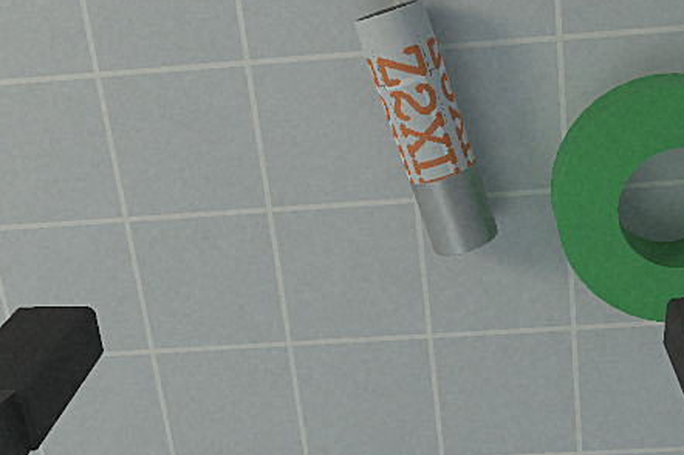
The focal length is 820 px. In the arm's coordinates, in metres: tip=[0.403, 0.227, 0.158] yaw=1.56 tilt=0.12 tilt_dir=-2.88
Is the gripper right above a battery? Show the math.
Battery: at (427, 127)
Going straight down, the gripper lands at: (436, 122)
Gap right in the image ≈ -0.002 m
Gap up in the image ≈ -0.001 m
Image right, in the arm's axes = (cos(yaw), sin(yaw)) = (cos(1.56), sin(1.56)) = (0.011, 1.000)
Image up, in the arm's axes = (-sin(yaw), cos(yaw)) = (-1.000, 0.011)
Move = gap right × image right + gap up × image up = -0.002 × (0.011, 1.000) + (-0.001) × (-1.000, 0.011) = (0.001, -0.002) m
Goal = tip + move = (0.403, 0.227) + (0.001, -0.002) = (0.404, 0.225) m
Length of the move = √(0.001² + (-0.002)²) = 0.002 m
Lined up (within 0.02 m)? 0.002 < 0.02, so yes
